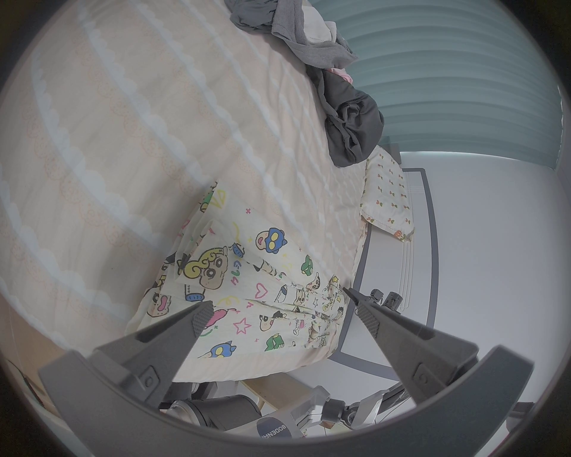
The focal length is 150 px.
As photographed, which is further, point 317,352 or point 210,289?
point 317,352

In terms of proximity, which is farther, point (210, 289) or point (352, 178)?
point (352, 178)

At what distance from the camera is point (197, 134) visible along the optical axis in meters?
0.14

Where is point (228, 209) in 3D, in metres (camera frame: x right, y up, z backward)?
(-0.063, 0.021, -0.166)

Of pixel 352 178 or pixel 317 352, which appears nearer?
pixel 317 352

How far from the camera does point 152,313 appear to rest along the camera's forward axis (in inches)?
3.95

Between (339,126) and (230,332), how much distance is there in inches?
19.63

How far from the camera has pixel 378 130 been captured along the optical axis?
0.33m

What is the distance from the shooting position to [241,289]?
173mm

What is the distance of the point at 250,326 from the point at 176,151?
0.776 ft

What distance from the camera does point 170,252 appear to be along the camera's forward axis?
0.421 feet

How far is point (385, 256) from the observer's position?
0.81m

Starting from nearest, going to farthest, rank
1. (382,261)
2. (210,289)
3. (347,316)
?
(210,289)
(347,316)
(382,261)

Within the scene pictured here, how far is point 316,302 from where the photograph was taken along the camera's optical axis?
0.34 metres

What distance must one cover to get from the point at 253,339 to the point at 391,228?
34.82 inches

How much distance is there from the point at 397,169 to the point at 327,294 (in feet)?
3.60

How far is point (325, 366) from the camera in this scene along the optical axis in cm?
60.3

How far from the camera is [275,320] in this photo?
0.775 feet

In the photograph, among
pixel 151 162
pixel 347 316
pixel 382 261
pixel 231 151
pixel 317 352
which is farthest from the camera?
pixel 382 261

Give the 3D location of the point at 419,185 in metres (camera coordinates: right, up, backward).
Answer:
(1.044, 0.333, -0.929)

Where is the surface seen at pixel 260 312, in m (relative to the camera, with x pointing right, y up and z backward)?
(-0.037, -0.124, -0.209)

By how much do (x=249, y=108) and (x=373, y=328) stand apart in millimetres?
279

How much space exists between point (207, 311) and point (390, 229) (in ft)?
3.14
